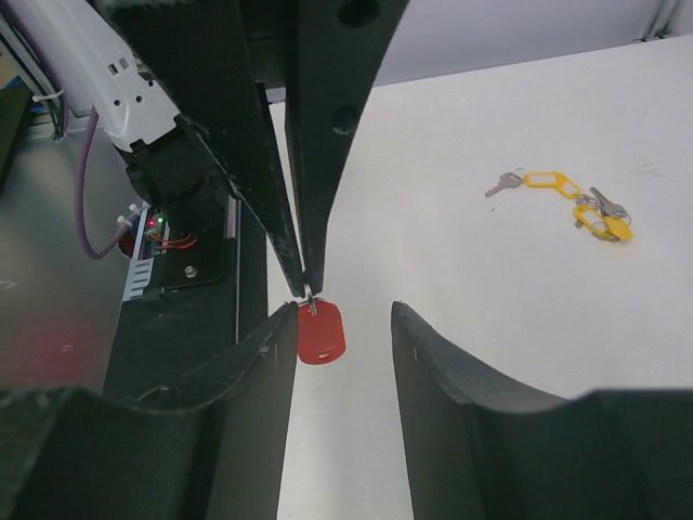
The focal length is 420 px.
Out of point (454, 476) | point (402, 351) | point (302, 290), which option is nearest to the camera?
point (454, 476)

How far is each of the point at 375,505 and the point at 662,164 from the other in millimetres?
513

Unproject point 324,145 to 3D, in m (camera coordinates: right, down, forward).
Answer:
(-0.006, -0.033, 0.117)

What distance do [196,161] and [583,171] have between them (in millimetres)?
455

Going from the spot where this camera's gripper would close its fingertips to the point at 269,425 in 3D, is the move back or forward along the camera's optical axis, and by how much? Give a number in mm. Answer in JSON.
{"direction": "back", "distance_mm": 57}

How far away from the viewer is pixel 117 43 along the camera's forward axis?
34.3 centimetres

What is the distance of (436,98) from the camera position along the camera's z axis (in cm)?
64.0

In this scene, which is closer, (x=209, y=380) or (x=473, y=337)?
(x=209, y=380)

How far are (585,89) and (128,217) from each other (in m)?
0.67

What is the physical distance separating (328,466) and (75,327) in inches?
12.47

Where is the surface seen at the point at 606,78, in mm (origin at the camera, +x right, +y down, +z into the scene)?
(387, -279, 624)

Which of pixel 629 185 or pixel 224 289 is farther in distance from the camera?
pixel 629 185

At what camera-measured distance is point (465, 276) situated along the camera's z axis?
1.468 feet

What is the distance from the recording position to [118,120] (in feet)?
1.22

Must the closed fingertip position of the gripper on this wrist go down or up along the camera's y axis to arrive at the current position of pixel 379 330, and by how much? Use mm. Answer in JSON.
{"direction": "down", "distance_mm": 48}

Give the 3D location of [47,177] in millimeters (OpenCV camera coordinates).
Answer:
(-449, -132, 624)

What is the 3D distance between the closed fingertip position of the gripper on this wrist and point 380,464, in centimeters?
25.1

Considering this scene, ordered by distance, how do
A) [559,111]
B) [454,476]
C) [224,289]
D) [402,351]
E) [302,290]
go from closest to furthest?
[454,476] < [402,351] < [302,290] < [224,289] < [559,111]

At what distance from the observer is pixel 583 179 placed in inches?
20.14

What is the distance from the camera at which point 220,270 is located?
47.6 centimetres

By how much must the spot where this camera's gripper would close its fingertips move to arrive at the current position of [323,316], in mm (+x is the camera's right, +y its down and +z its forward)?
(-9, 4, 29)

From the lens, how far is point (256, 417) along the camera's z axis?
0.260ft

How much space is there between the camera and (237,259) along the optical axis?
495mm

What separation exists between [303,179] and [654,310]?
422 millimetres

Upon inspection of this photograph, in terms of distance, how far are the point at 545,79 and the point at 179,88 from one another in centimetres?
68.8

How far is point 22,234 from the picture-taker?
0.56 meters

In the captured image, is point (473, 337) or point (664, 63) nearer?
point (473, 337)
